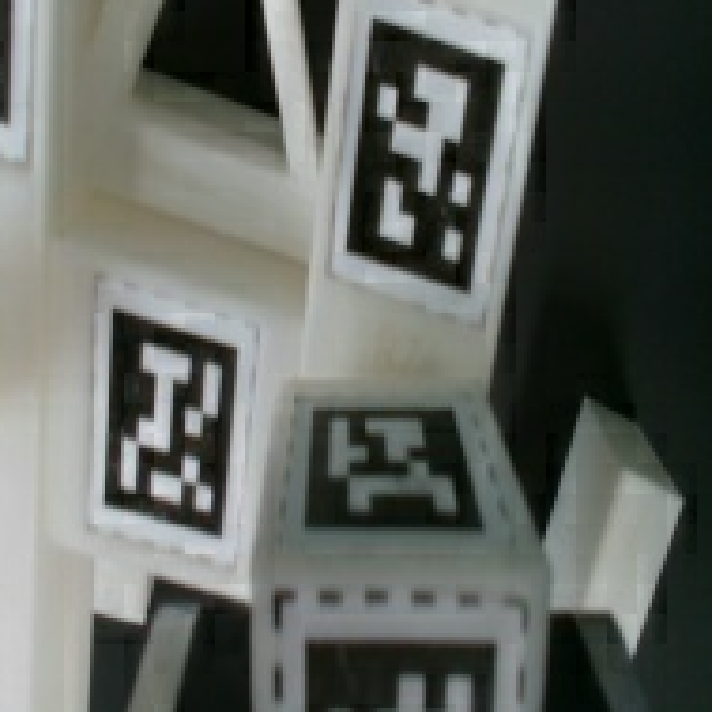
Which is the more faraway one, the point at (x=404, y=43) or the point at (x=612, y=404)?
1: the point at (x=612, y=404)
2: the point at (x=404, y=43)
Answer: 1
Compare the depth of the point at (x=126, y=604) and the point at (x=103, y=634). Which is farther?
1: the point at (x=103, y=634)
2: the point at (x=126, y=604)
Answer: 1
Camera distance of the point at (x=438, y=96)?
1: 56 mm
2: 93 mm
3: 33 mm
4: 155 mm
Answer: 2
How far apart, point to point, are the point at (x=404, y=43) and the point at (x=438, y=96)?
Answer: 7 mm
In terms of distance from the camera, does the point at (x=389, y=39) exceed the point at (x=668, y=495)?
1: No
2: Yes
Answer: 1
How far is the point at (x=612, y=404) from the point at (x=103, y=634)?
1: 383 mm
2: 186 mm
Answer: 2
